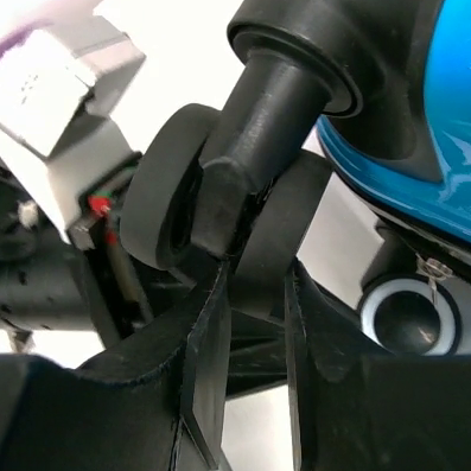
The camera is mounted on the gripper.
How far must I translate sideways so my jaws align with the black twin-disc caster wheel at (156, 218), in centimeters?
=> 3.1 cm left
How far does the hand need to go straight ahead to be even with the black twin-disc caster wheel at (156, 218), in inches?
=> 0.4 in
